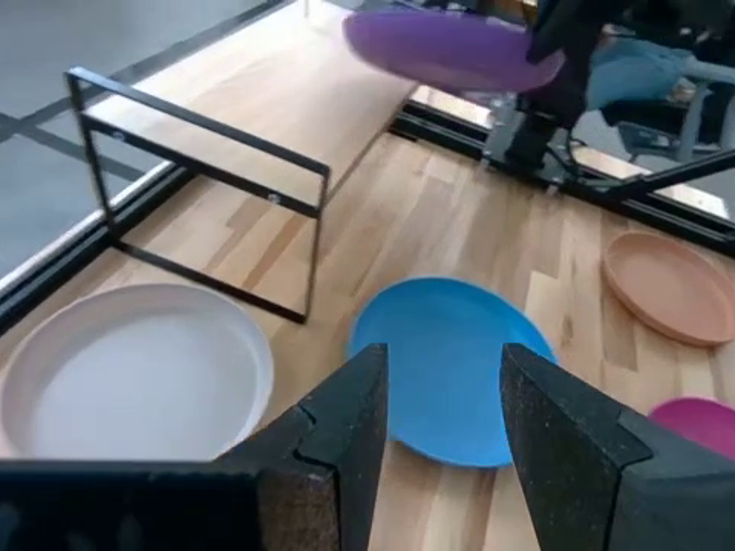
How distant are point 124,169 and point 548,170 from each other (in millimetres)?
1689

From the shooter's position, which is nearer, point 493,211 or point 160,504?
point 160,504

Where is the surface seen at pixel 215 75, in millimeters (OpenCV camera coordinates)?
(-140, -185, 470)

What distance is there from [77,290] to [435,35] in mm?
372

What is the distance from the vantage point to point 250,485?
0.04m

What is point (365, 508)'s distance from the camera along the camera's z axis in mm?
77

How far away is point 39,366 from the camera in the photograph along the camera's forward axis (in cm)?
38.9

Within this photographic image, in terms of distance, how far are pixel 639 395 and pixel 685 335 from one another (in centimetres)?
11.5

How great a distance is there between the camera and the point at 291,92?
0.47 m

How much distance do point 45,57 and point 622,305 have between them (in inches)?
108.35

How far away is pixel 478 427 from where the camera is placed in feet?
1.38

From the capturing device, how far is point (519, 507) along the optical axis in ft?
1.26

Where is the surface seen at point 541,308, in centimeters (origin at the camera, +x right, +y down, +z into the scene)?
(19.8, 3.7, 54.9)

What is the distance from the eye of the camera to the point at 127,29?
2.74 metres

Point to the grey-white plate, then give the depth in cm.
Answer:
[135,375], 40.7 cm

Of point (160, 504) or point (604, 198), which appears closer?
point (160, 504)

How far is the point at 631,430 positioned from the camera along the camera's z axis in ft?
0.21

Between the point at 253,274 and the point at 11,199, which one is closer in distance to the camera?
the point at 253,274
